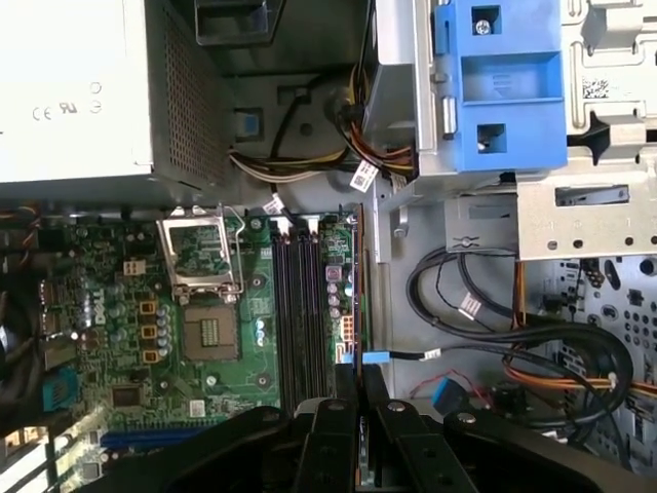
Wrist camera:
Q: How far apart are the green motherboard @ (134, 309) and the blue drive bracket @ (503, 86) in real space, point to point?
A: about 284 millimetres
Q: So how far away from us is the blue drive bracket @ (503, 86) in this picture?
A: about 152 millimetres
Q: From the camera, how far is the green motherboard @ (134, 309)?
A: about 306 millimetres
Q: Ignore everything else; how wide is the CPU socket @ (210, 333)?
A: about 40 millimetres
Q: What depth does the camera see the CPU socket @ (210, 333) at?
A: about 305 millimetres
